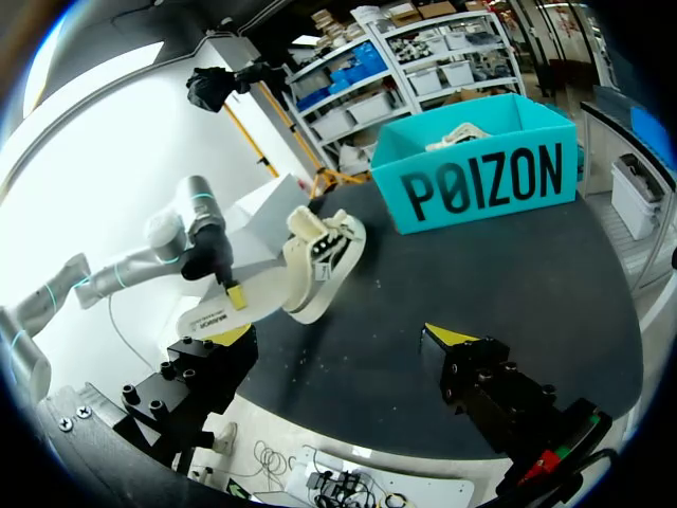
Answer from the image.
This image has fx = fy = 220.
Give the depth of the surface at (x=323, y=373) relative to the camera. In metres, please.
0.31m
Say the depth of the surface at (x=181, y=303). In metres, please.
1.29m
How much deeper does the surface at (x=316, y=137) sit in the image than the surface at (x=372, y=120)? In metres, please.
0.41m
farther from camera: the surface at (x=259, y=74) or the surface at (x=462, y=148)?
the surface at (x=259, y=74)
how far between the surface at (x=323, y=373) and the surface at (x=372, y=120)
In metres, please.
2.28m
Please compute the straight-line distance between the surface at (x=459, y=320) and the surface at (x=259, y=74). In metres, please.
2.33m
What distance is the surface at (x=459, y=320) from the camera at? In metres, please.
0.26m
